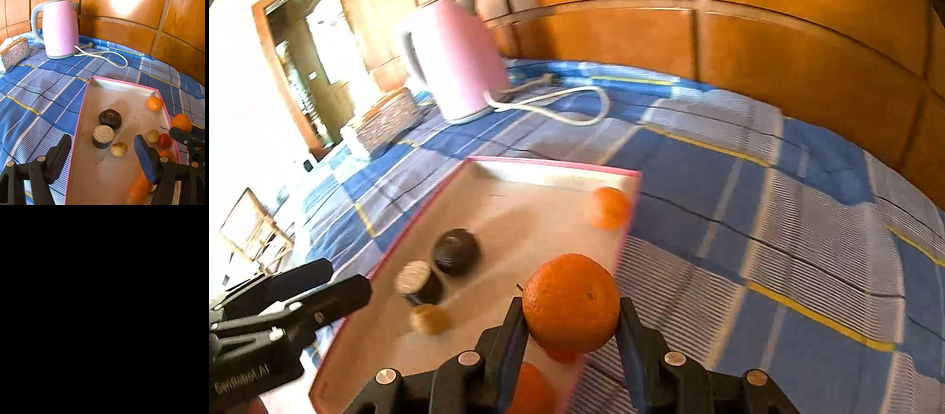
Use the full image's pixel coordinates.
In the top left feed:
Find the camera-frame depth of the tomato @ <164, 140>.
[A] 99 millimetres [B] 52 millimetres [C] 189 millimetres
[C]
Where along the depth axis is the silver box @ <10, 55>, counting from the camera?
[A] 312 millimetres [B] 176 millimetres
[A]
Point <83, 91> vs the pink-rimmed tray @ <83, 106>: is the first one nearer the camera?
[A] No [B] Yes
[A]
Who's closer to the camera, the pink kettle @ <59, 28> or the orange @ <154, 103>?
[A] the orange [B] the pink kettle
[A]
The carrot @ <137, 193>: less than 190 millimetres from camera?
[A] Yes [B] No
[A]
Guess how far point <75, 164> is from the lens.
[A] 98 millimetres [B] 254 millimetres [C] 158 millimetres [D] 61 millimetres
[C]
